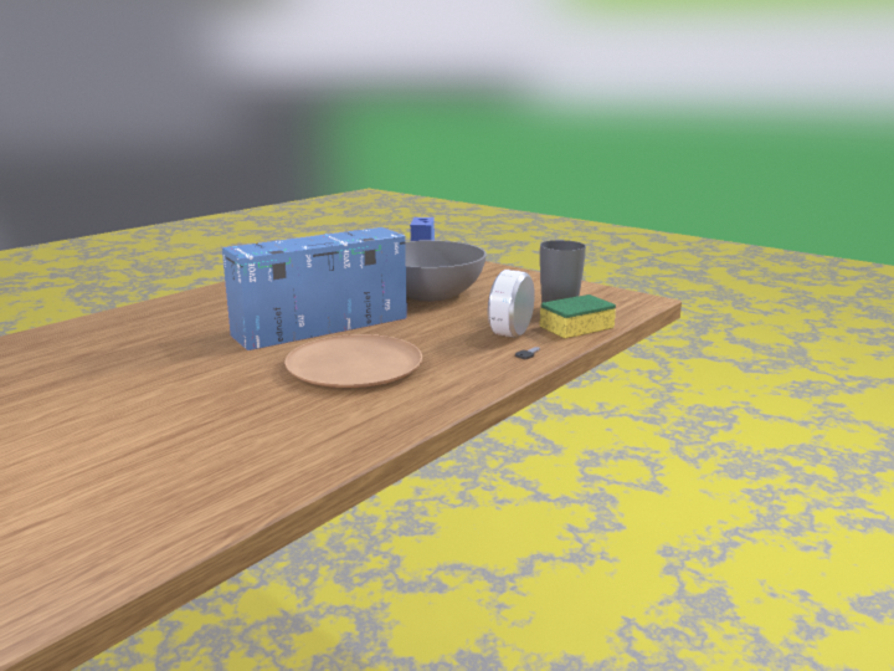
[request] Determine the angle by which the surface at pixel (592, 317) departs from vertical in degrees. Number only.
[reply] 1
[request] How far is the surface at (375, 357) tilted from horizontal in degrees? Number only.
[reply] 0
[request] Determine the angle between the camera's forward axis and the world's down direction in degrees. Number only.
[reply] 70
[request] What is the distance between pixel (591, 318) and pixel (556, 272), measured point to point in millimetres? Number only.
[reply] 90
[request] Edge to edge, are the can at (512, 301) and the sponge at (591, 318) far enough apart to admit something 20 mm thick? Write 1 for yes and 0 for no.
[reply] 0
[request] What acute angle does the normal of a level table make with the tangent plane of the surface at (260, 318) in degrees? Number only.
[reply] 0
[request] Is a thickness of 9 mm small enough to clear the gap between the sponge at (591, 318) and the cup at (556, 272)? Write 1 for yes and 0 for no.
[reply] 1
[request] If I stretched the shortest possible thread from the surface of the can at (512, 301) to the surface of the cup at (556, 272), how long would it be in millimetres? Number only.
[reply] 53
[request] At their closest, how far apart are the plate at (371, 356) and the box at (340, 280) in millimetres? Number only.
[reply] 38
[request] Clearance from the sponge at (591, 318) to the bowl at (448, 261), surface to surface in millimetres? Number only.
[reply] 134
